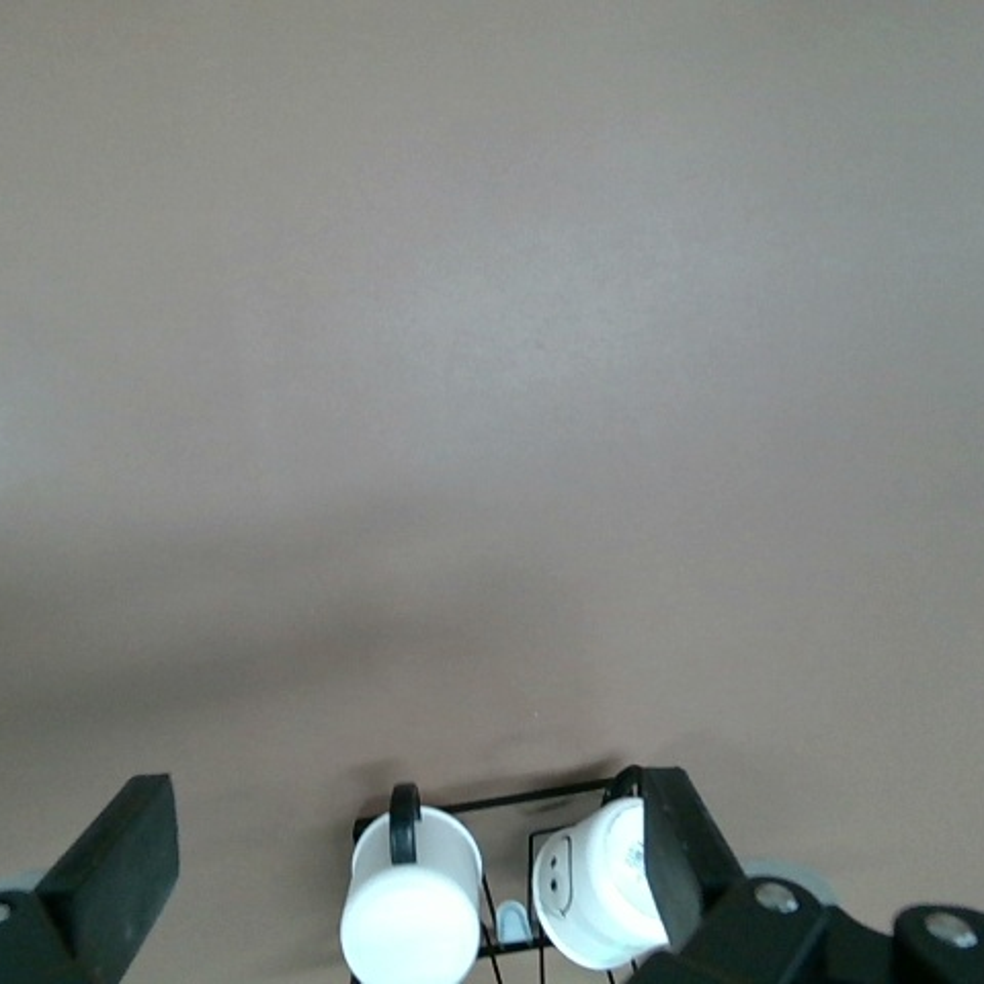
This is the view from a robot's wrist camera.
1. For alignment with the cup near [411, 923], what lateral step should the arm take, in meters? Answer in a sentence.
For the fingers to line up with the cup near [411, 923], the hand should shift 0.020 m to the left.
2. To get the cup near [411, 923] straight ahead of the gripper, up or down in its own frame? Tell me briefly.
The gripper should go down.
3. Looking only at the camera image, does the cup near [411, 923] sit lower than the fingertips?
Yes.
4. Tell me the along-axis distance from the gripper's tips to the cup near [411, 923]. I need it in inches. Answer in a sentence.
For the fingertips to be even with the cup near [411, 923], the arm must advance 11.9 in.
